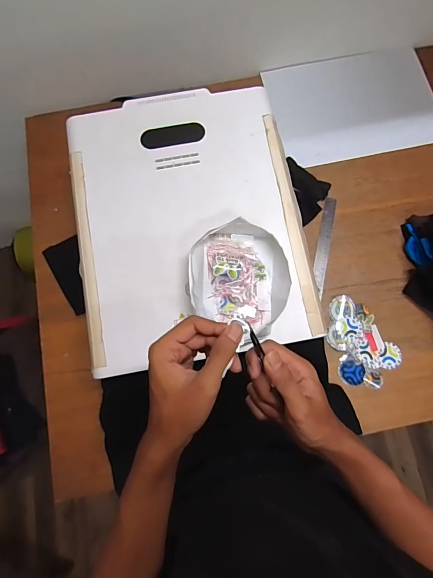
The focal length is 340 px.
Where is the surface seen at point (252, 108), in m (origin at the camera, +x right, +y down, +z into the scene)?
(0.069, -0.349, 0.653)

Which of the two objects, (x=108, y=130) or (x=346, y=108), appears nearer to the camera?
(x=108, y=130)

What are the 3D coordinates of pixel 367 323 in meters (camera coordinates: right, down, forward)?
(0.329, 0.075, 0.735)

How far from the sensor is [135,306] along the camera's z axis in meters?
0.58

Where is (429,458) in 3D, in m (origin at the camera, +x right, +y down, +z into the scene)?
(0.879, 0.699, 1.398)

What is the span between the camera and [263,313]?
57.4 cm

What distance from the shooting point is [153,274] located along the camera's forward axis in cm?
59.6

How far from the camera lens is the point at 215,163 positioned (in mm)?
633

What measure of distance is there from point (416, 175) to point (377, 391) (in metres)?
0.52

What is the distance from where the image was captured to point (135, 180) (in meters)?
0.63

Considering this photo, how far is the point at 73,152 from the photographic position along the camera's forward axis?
25.32 inches

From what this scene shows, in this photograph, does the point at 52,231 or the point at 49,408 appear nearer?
the point at 49,408

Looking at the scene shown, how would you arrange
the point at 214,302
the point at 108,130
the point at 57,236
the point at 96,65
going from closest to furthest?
the point at 214,302 < the point at 108,130 < the point at 57,236 < the point at 96,65

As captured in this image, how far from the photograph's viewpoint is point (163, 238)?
612 millimetres

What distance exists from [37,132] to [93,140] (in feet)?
1.06

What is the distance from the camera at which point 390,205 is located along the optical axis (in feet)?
2.62

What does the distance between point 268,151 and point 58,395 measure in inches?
25.01

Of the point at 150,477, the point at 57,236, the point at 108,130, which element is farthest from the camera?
the point at 57,236

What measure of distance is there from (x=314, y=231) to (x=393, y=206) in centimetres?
19.8

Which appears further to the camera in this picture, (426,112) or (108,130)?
(426,112)

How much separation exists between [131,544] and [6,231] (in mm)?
1977

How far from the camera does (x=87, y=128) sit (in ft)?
2.16

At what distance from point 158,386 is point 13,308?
1556mm
